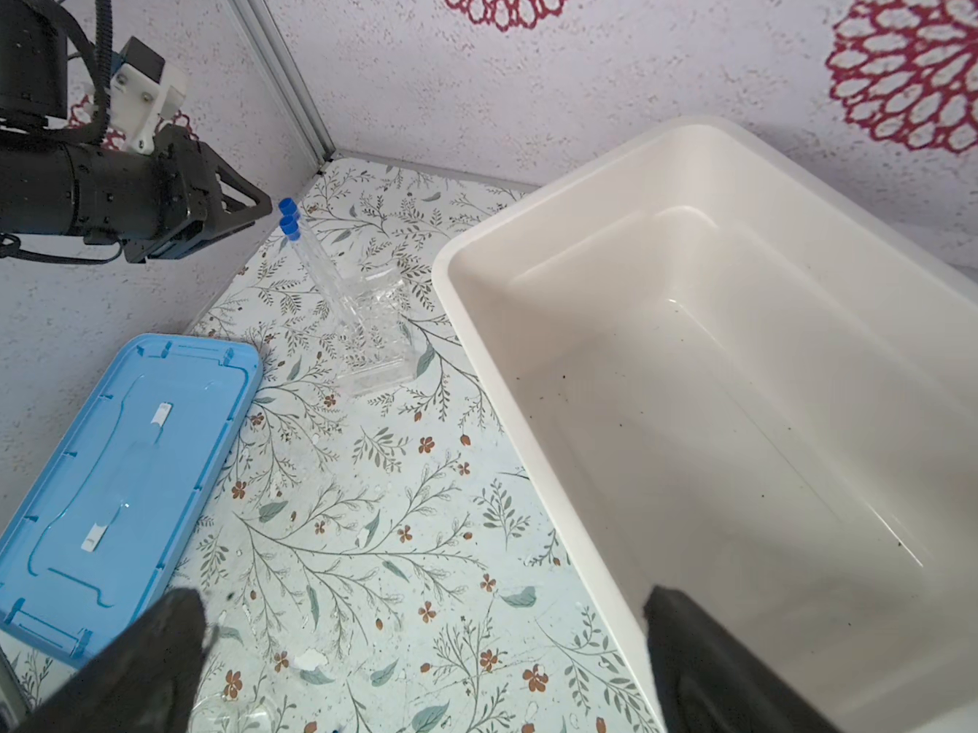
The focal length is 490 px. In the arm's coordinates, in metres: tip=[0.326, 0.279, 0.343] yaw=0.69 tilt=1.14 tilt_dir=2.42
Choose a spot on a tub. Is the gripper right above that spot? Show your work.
Tub: pixel (489, 238)
Spot straight below the gripper: (577, 700)
Error right in the picture ≈ 0.001 m
Error up in the picture ≈ 0.257 m
Picture right, in the arm's axes = (cos(yaw), sin(yaw)) = (cos(0.69), sin(0.69)) = (0.771, 0.637)
Picture up, in the arm's axes = (-sin(yaw), cos(yaw)) = (-0.637, 0.771)
Move = error right · picture right + error up · picture up = 0.001 · (0.771, 0.637) + 0.257 · (-0.637, 0.771) = (-0.163, 0.199) m
Target = tip + move = (0.326, 0.279) + (-0.163, 0.199) = (0.163, 0.478) m
Length of the move = √((-0.163)² + 0.199²) = 0.257 m
Lined up (within 0.02 m)? 0.257 ≥ 0.02, so no
